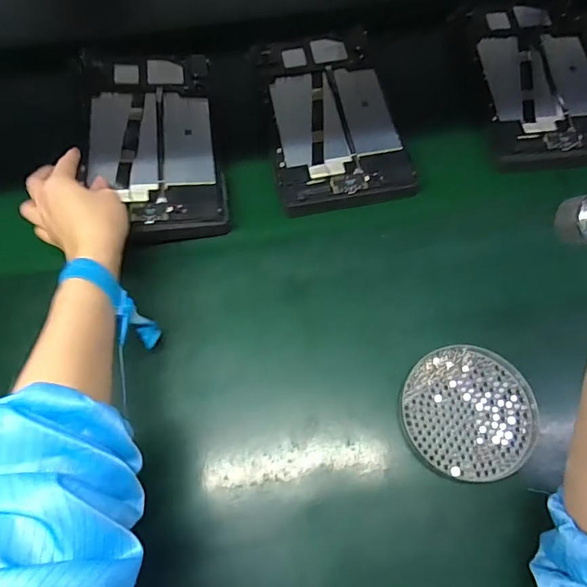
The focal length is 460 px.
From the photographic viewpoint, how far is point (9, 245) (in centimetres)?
70.2

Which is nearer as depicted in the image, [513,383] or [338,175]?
[513,383]

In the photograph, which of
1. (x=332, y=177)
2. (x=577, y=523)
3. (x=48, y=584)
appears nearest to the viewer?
(x=48, y=584)

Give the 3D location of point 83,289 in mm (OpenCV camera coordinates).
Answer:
(-160, -3, 353)

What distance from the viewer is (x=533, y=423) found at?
40.3 centimetres

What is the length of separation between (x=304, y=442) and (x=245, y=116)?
0.370 meters

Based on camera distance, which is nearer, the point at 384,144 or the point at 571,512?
the point at 571,512

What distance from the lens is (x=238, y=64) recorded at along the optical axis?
1.883 feet

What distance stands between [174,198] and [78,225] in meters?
0.122

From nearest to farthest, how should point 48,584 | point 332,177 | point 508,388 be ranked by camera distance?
point 48,584 < point 508,388 < point 332,177

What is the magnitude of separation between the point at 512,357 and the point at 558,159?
0.221 m

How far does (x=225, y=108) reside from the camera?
1.796 feet

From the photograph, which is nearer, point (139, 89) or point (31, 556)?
point (31, 556)

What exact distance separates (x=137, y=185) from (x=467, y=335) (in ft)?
1.219

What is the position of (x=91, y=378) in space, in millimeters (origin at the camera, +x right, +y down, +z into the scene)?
(-145, 61, 334)

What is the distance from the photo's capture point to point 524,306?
44.1 centimetres

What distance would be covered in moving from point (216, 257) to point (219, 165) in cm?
11.0

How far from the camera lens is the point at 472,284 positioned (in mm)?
469

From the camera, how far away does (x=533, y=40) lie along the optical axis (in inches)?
22.77

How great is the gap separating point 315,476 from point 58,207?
324 mm

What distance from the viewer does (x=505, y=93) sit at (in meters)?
0.547

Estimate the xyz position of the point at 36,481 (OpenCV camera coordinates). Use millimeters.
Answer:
(-135, 99, 243)

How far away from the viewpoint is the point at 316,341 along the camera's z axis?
0.456m
